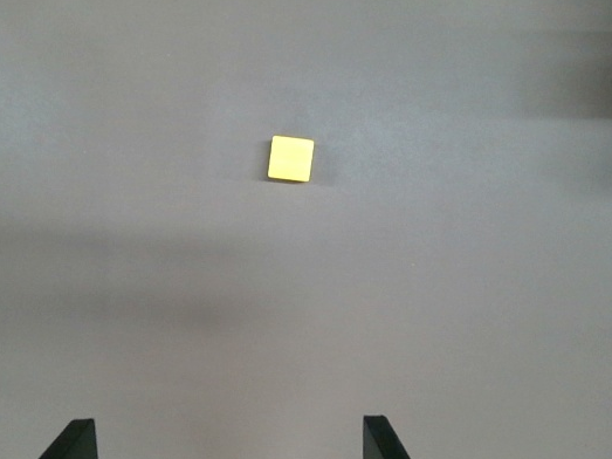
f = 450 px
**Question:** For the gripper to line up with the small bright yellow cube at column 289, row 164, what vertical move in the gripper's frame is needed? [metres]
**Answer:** Up by 0.130m

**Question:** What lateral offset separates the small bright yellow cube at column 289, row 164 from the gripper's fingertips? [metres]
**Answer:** Right by 0.050m

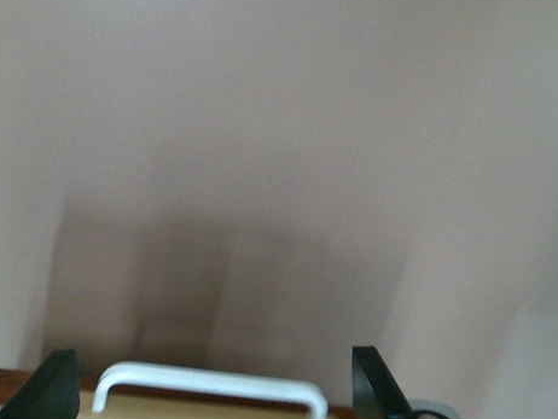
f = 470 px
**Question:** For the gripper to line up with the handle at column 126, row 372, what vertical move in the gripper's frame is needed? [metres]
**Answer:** Down by 0.079m

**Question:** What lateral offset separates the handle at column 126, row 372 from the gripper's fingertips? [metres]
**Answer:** Left by 0.067m

